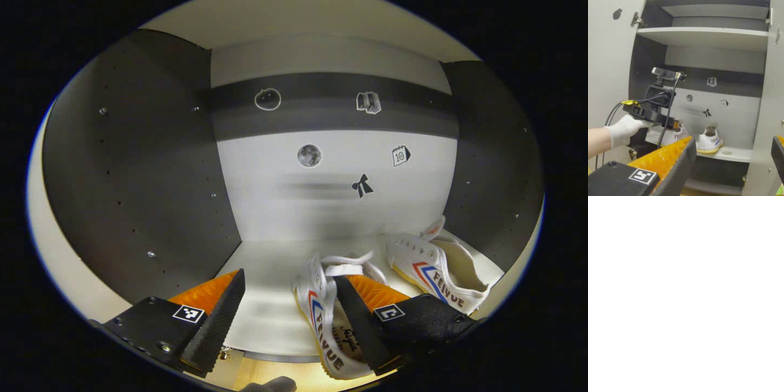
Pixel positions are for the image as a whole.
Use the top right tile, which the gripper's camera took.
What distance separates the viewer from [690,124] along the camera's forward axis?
2.527 feet

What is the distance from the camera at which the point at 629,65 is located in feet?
1.757

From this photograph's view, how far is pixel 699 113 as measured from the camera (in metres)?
0.744

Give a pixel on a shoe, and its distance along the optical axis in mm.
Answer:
(709, 141), 480 mm

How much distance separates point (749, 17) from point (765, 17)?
78 millimetres

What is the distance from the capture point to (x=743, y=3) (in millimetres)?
410

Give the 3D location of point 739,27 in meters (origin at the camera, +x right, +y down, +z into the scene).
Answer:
(0.232, -0.370, 0.594)

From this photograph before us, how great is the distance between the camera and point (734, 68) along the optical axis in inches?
25.75

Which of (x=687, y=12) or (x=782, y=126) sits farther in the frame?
(x=687, y=12)

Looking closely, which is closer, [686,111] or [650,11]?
[650,11]

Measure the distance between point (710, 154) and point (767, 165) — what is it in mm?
288

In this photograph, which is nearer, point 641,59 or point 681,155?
point 681,155

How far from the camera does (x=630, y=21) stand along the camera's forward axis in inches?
17.91

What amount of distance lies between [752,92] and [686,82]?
1.057 feet

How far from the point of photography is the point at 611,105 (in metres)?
0.483

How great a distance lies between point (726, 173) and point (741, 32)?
0.663m

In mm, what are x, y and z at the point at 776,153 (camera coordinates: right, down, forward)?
(79, 63, 115)

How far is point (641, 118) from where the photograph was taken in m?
0.382
